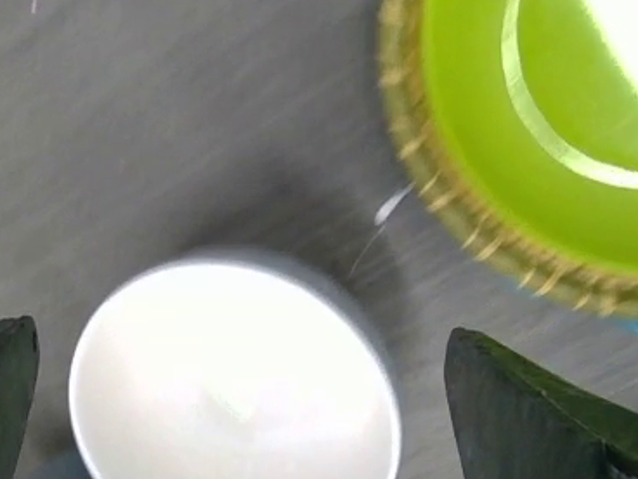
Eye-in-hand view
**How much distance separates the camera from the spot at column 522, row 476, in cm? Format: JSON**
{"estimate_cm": 10.9}

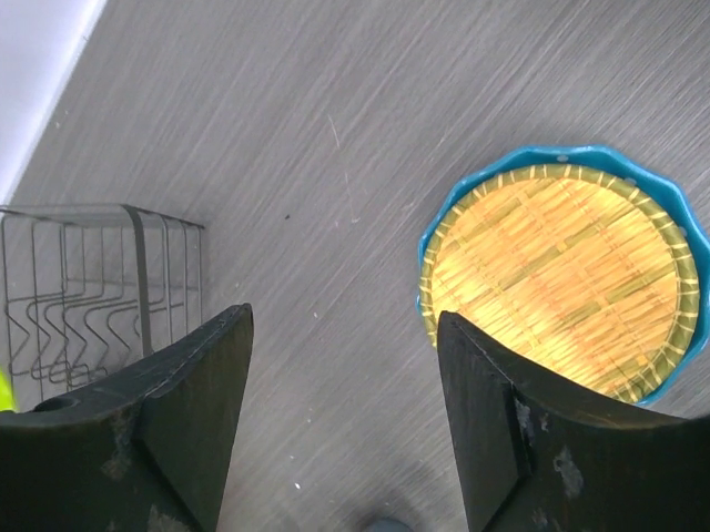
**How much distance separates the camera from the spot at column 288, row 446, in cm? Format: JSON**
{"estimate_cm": 46.9}

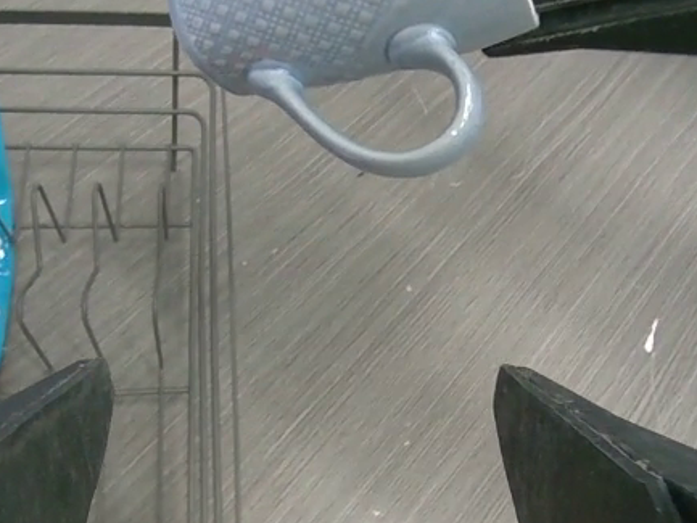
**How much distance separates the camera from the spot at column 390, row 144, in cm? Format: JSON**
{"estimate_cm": 52.0}

